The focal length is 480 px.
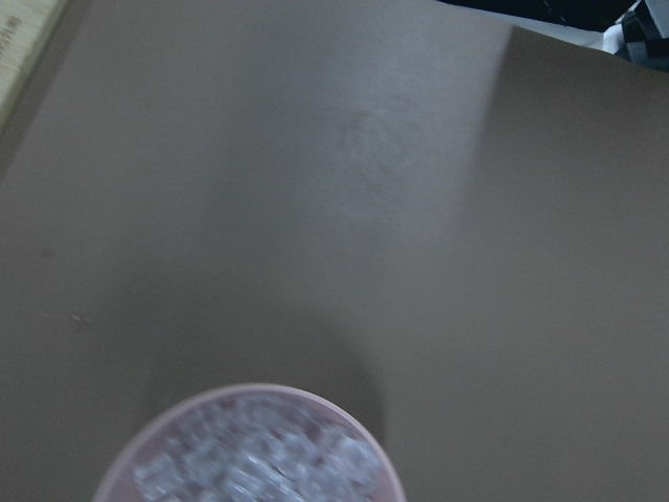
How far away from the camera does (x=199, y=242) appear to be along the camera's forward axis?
1.394 ft

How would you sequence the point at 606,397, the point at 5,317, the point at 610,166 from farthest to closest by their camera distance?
the point at 610,166
the point at 606,397
the point at 5,317

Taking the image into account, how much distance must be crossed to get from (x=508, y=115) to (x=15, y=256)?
46.6 cm

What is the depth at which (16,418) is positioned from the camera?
38.7 centimetres

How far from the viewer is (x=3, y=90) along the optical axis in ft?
1.358

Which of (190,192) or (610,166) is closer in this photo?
(190,192)

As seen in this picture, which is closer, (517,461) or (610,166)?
(517,461)

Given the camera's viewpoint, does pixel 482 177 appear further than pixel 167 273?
Yes

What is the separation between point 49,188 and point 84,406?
0.188 meters

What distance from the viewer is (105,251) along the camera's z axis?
416 millimetres

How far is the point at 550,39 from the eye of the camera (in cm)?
49.4

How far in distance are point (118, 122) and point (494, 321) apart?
1.260 feet

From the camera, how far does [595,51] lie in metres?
0.497

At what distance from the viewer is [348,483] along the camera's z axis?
342 millimetres

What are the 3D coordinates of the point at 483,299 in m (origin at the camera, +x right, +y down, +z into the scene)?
(0.134, 0.046, 0.440)

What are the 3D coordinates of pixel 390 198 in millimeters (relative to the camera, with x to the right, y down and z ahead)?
(51, -48, 448)

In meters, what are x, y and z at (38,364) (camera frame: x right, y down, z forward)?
(-0.244, 0.094, 0.396)

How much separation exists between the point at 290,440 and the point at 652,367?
34.1cm

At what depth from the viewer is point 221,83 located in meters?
0.451

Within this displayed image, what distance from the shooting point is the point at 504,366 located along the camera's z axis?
43.2cm

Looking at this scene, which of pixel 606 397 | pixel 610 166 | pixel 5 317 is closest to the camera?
pixel 5 317

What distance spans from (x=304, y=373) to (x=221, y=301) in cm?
9.5

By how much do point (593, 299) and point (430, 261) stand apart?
0.518 feet
